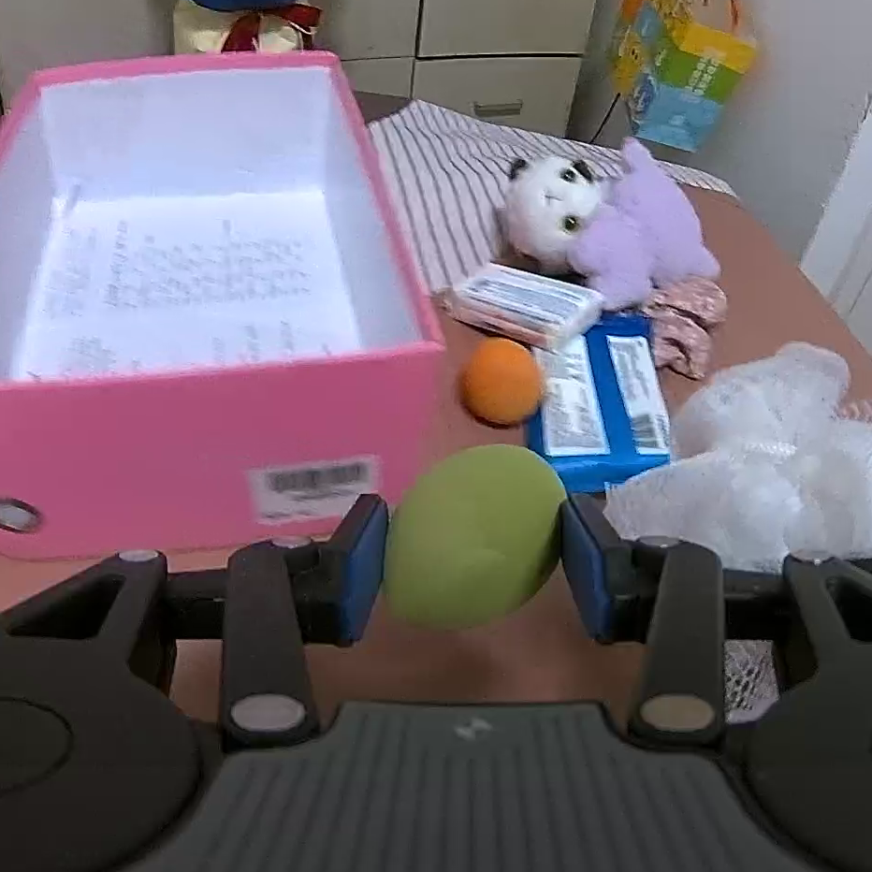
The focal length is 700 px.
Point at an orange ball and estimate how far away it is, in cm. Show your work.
Position in the image: (503, 382)
Endpoints: (482, 423), (522, 344)
Size in the image = sqrt((522 - 482)^2 + (423 - 344)^2) = 89 px
Actual size: about 4.3 cm
Depth = focal length * actual size / size in the image = 700 * 4.3 / 89 = 33.8 cm
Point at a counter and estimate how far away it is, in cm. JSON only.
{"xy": [761, 258], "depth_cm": 52.9}
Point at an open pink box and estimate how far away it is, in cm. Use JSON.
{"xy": [162, 417], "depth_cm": 21.1}
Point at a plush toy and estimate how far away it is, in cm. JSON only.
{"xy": [611, 221], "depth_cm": 39.2}
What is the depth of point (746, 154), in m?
0.894
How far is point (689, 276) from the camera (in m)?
0.423
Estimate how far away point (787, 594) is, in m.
0.088
